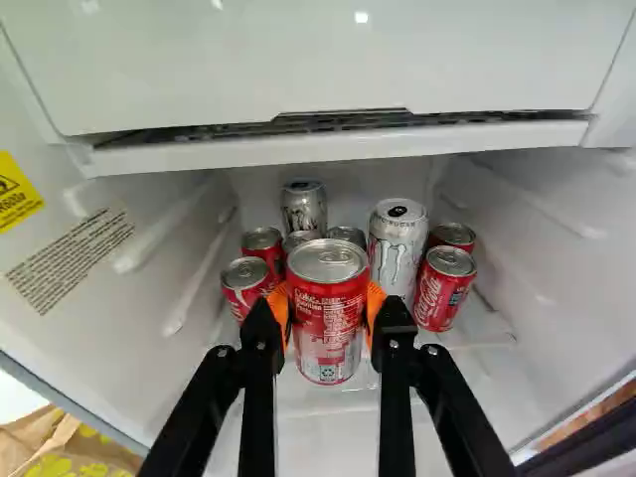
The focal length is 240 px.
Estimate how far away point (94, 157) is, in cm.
14.2
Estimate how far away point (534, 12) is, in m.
0.113
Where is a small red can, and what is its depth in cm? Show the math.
Location: (245, 278)
Edges: (228, 301), (264, 261)
Size in the image = √((264 - 228)² + (301 - 261)²) = 54 px
Actual size ≈ 5.7 cm
Distance from the camera = focal length × actual size / size in the image = 240 × 5.7 / 54 = 25.3 cm
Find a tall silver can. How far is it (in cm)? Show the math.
Location: (398, 223)
Edges: (368, 246), (420, 256)
Size in the image = √((420 - 368)² + (256 - 246)²) = 53 px
Actual size ≈ 5.9 cm
Distance from the camera = focal length × actual size / size in the image = 240 × 5.9 / 53 = 26.7 cm
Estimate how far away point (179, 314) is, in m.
0.252
